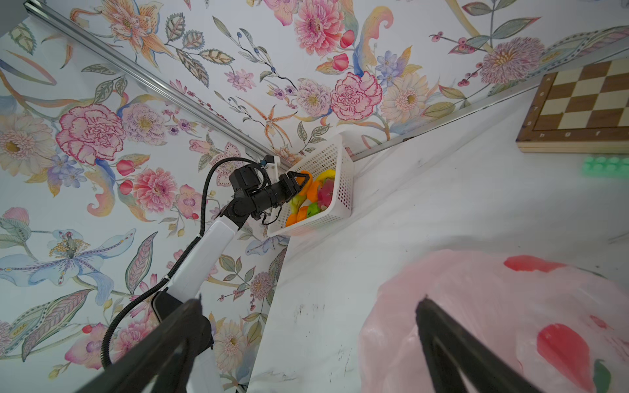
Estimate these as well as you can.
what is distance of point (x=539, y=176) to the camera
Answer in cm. 33.4 cm
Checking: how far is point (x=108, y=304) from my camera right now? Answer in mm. 587 mm
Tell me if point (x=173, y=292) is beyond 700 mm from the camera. nope
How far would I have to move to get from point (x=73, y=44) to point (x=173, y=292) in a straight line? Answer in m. 0.750 m
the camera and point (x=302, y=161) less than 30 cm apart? nope
